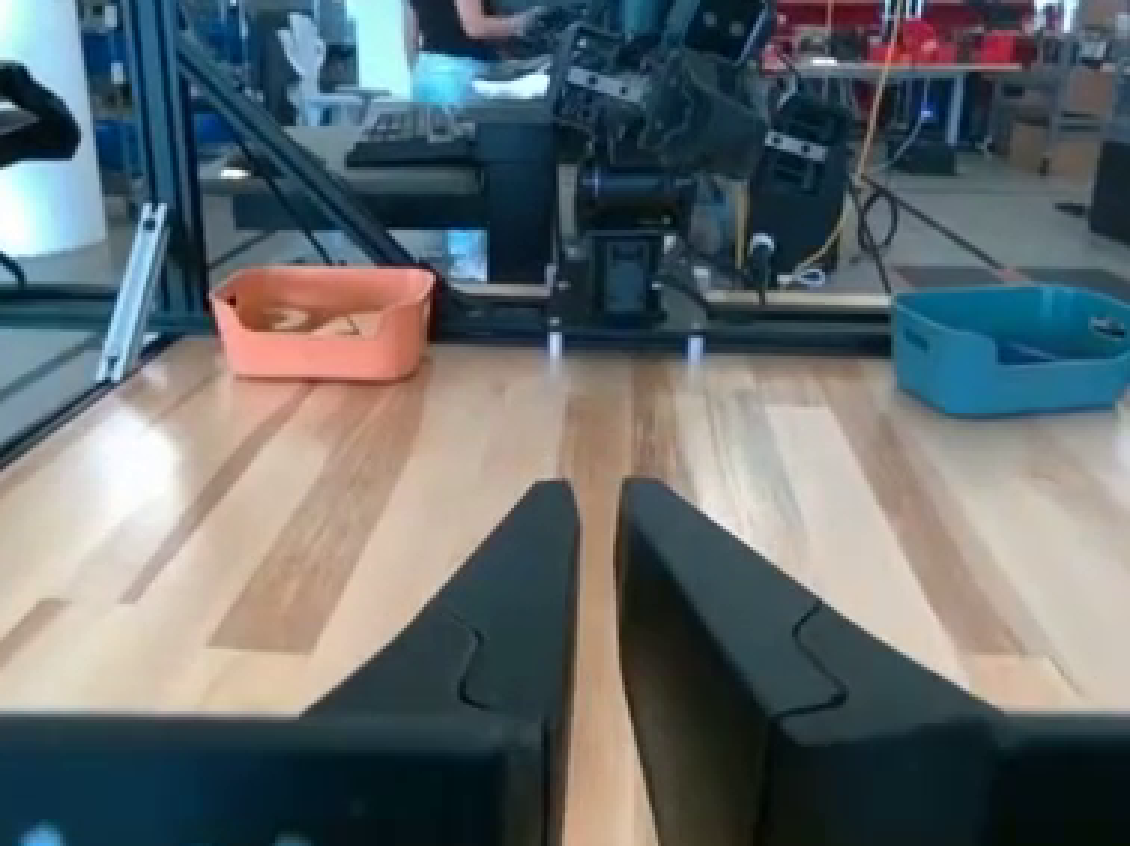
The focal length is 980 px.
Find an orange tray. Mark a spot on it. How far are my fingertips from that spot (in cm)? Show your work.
Where the fingertips would meet: pixel (600, 525), depth ~ 10.9 cm
Orange tray: pixel (354, 303), depth ~ 76.3 cm
Forward = object depth - fingertip depth = 76.3 - 10.9 = 65.4 cm
Right of the fingertips ~ -12.9 cm
Down from the fingertips ~ -6.2 cm
Distance = sqrt(forward**2 + right**2 + down**2) = sqrt(65.4**2 + (-12.9)**2 + (-6.2)**2) = 66.9 cm
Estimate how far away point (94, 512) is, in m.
0.51
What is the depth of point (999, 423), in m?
0.62
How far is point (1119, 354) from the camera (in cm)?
65.1
